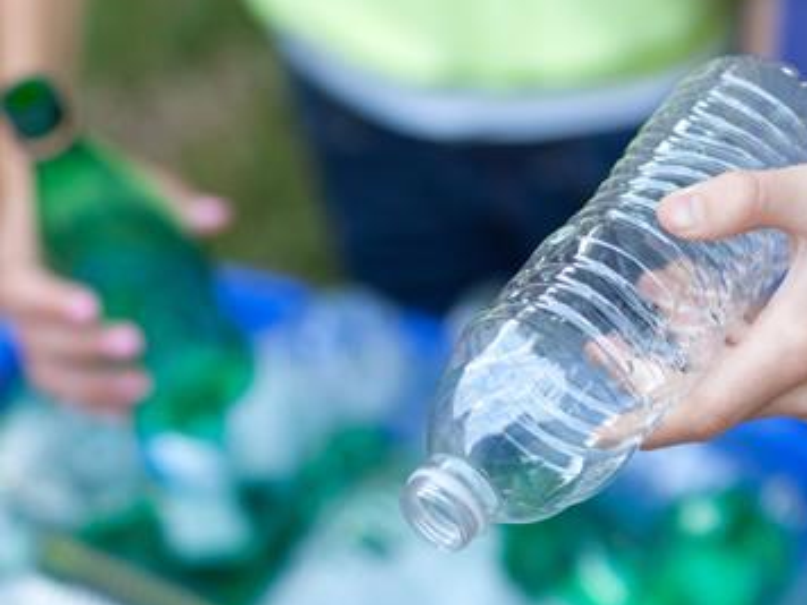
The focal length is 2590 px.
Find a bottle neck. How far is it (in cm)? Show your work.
Location: (449, 501)
Opposite edges: (409, 476), (486, 529)
Size in the image = √((486 - 409)² + (529 - 476)²) = 93 px
Real size ≈ 2.8 cm
Distance = focal length · real size / size in the image = 2590 · 2.8 / 93 = 78.0 cm
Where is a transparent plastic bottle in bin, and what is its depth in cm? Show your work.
Location: (615, 311)
Opposite edges: (434, 542), (796, 75)
Size in the image = √((796 - 434)² + (542 - 75)²) = 591 px
Real size ≈ 18.5 cm
Distance = focal length · real size / size in the image = 2590 · 18.5 / 591 = 81.1 cm
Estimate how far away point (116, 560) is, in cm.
113.7
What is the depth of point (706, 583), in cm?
104.5
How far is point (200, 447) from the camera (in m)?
1.110
